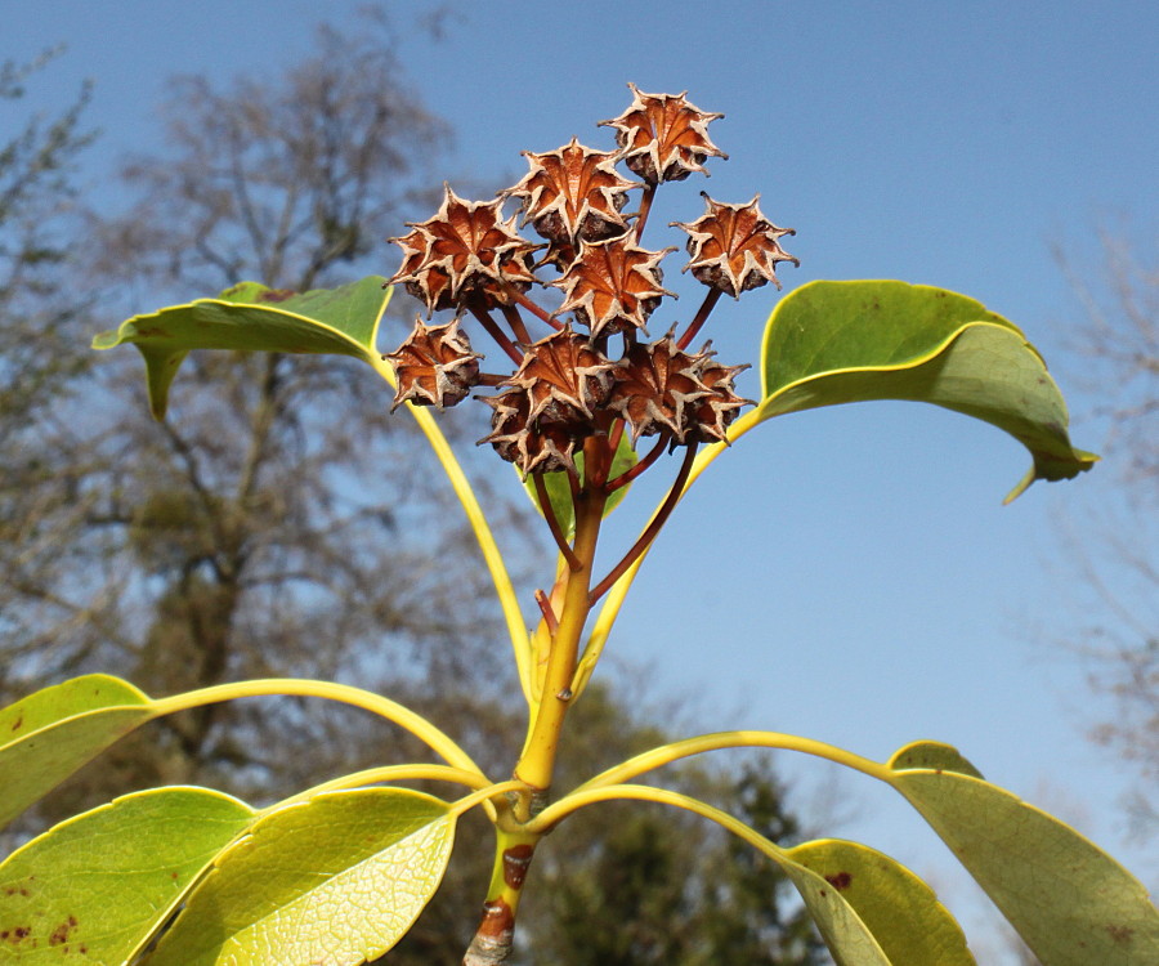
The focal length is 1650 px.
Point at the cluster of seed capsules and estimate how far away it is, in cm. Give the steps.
Location: (594, 294)
Edge pixels: (397, 406), (725, 155)
Apparent size = √((725 - 397)² + (406 - 155)²) = 413 px
Actual size ≈ 2.9 cm
Distance from the camera = focal length × actual size / apparent size = 1650 × 2.9 / 413 = 11.6 cm
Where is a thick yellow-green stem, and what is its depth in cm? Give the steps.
Location: (562, 657)
Edge pixels: (526, 819), (598, 492)
Apparent size = √((598 - 526)² + (819 - 492)²) = 335 px
Actual size ≈ 2.4 cm
Distance from the camera = focal length × actual size / apparent size = 1650 × 2.4 / 335 = 11.8 cm
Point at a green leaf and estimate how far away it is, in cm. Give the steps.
Location: (916, 363)
Edge pixels: (769, 320), (1096, 456)
Apparent size = √((1096 - 769)² + (456 - 320)²) = 354 px
Actual size ≈ 2.8 cm
Distance from the camera = focal length × actual size / apparent size = 1650 × 2.8 / 354 = 13.1 cm
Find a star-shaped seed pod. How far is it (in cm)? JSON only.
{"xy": [464, 256], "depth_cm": 11.5}
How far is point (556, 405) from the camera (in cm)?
10.8
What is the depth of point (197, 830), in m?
0.117
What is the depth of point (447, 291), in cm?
11.6
